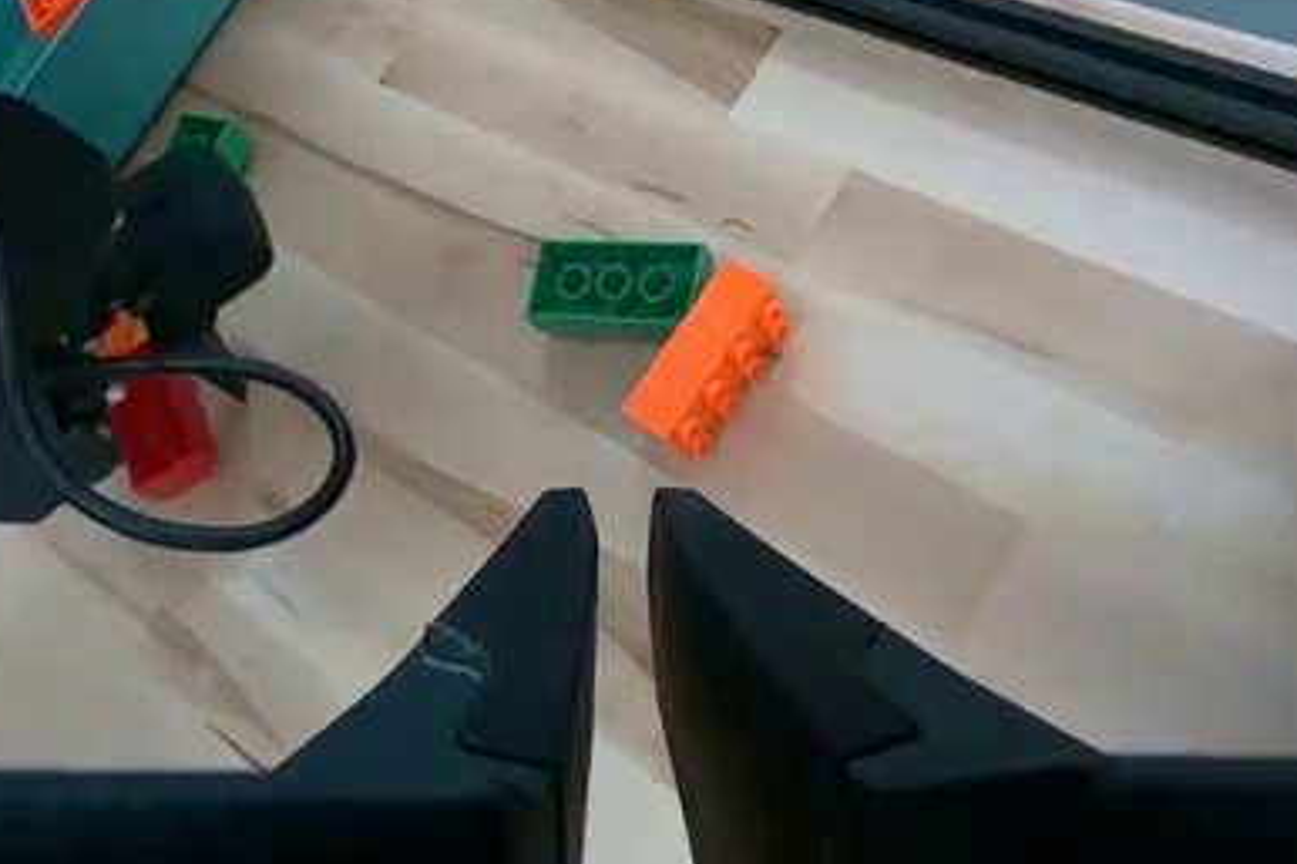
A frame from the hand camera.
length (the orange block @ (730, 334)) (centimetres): 6
